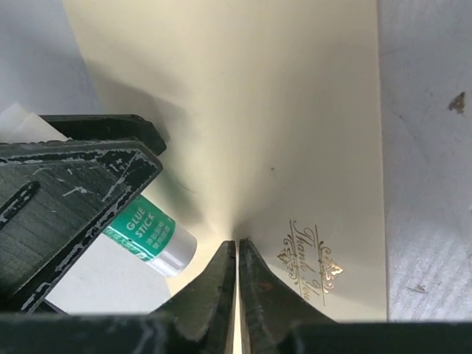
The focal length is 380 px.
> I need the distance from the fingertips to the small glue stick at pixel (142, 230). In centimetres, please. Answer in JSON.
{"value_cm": 3.7}
